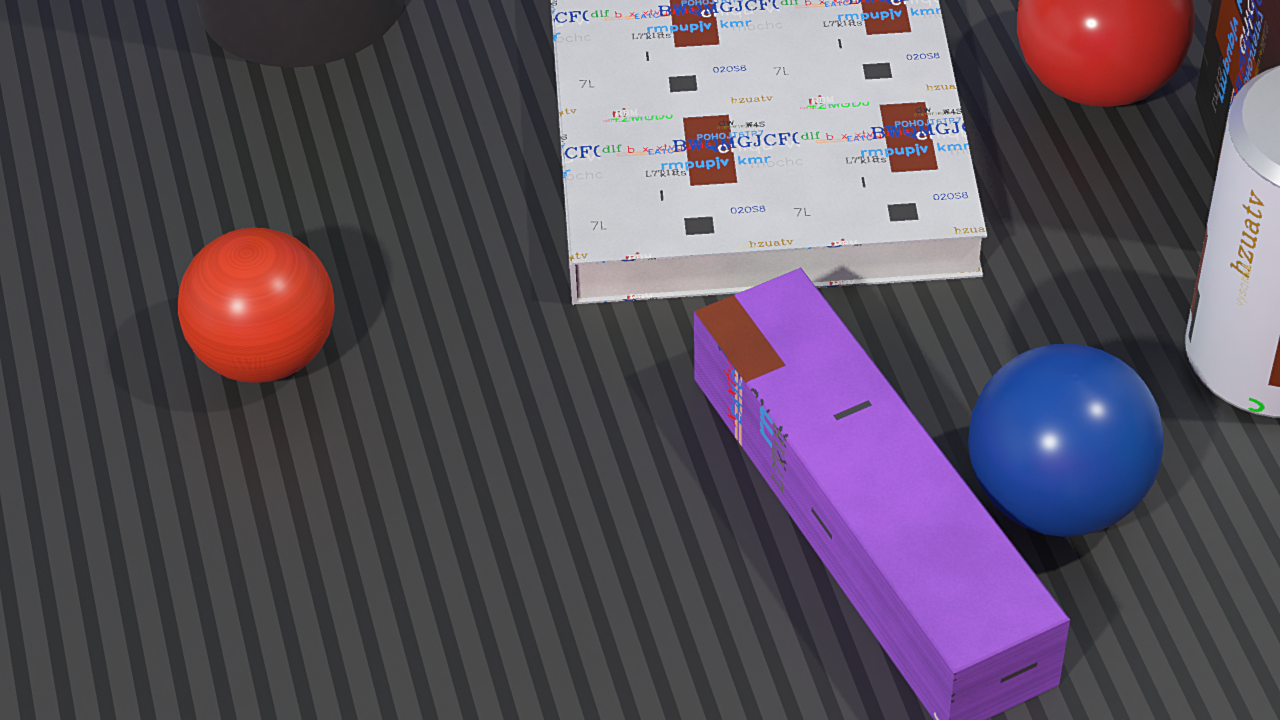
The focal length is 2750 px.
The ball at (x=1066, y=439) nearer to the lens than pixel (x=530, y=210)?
Yes.

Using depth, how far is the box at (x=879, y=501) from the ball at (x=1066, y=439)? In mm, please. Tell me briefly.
About 66 millimeters, straight-line.

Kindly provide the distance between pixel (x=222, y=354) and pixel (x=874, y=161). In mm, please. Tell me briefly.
Best guess: 260 millimeters.

